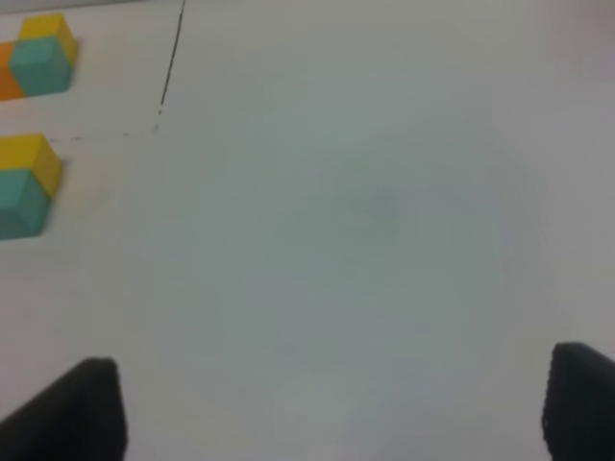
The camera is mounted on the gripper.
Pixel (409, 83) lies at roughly 0.528 m from the camera.
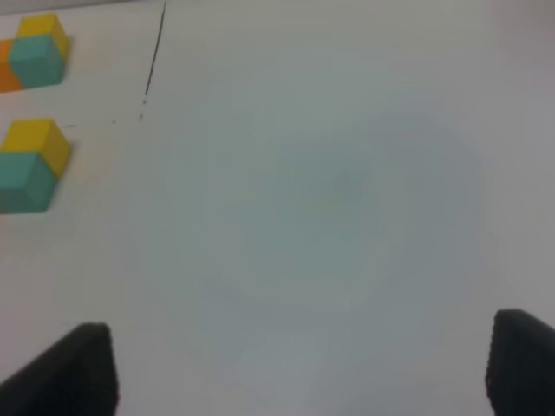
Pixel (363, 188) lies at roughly 0.436 m from the camera.
